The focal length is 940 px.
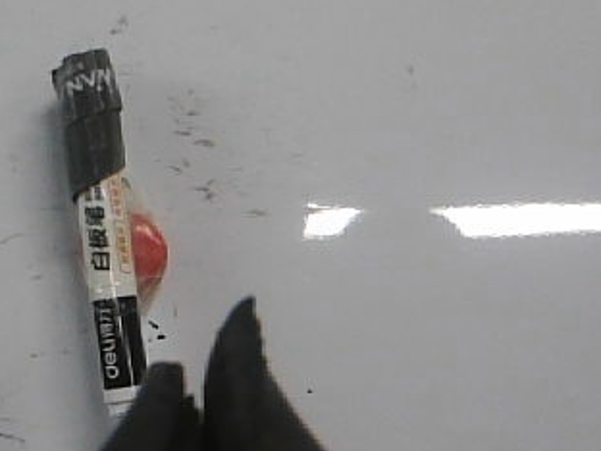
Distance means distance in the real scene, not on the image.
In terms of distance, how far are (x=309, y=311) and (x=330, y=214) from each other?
3.4 cm

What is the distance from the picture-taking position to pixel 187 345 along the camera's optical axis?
12.65 inches

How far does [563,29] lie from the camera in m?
0.335

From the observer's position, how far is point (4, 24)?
32.3 centimetres

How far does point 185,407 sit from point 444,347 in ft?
0.722

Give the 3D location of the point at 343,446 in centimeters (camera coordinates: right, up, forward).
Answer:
(1.4, -7.4, 32.2)

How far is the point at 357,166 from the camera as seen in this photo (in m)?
0.328

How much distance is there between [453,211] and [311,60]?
0.234ft

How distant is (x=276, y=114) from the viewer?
328 mm

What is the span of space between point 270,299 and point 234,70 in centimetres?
8.1

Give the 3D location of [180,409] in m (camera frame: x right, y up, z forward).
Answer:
(-0.014, -0.022, 0.111)

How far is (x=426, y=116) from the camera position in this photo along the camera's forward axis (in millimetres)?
331

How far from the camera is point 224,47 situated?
0.328m

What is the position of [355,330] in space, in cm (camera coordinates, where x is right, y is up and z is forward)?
(1.8, -3.6, 32.4)

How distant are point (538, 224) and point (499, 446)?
0.247ft

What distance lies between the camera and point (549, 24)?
335mm

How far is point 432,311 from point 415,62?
8.6 cm

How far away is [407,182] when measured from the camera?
0.329 m
